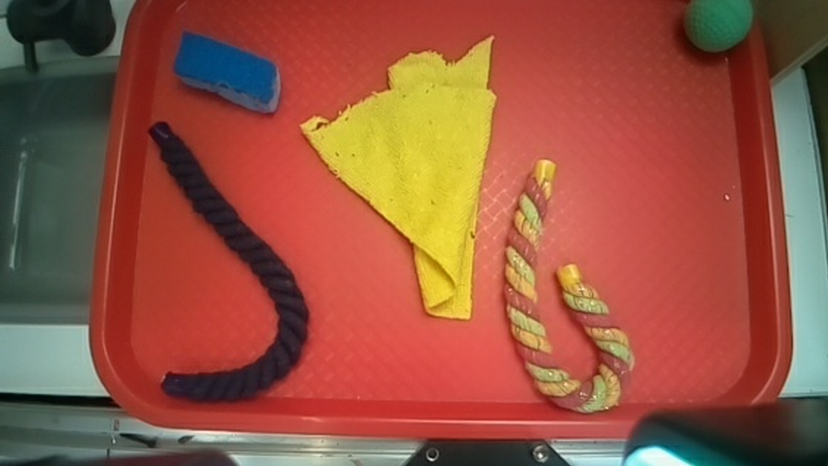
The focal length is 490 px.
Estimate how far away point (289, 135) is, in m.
0.293
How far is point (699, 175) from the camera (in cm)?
29.2
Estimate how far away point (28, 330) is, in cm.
28.4
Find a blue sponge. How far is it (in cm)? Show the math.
Location: (229, 72)
Endpoints: (220, 95), (238, 49)
Size in the image = √((238 - 220)² + (95 - 49)²) = 49 px
Actual size ≈ 3.0 cm
Distance = focal length · actual size / size in the image = 490 · 3.0 / 49 = 30.0 cm
